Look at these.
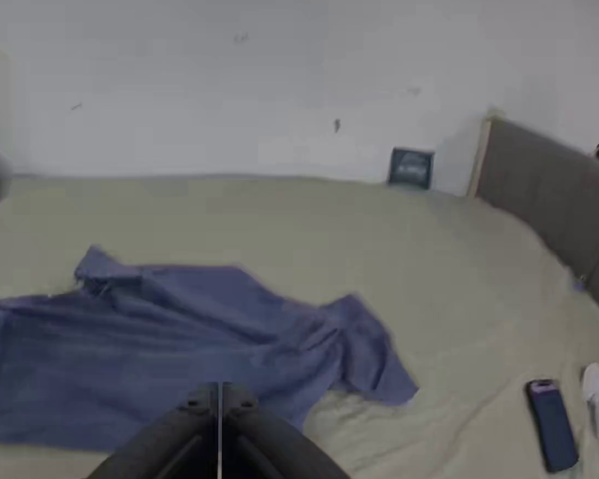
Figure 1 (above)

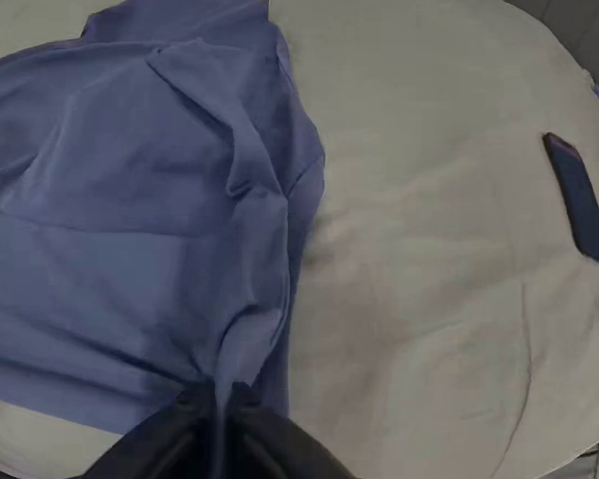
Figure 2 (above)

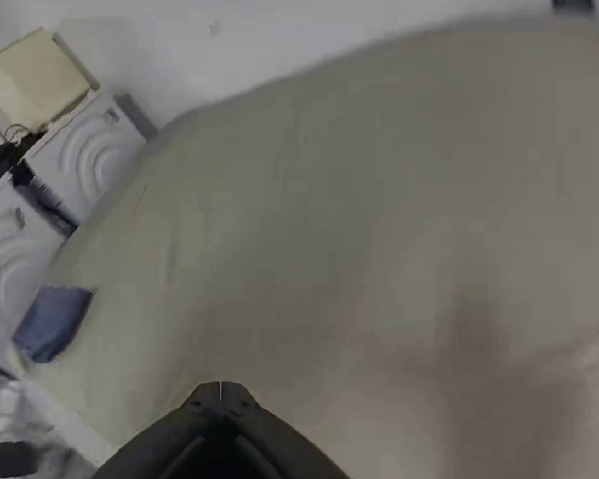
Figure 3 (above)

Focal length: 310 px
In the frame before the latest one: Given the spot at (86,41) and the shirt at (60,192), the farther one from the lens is the spot at (86,41).
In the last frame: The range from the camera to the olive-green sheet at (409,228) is 0.340 m.
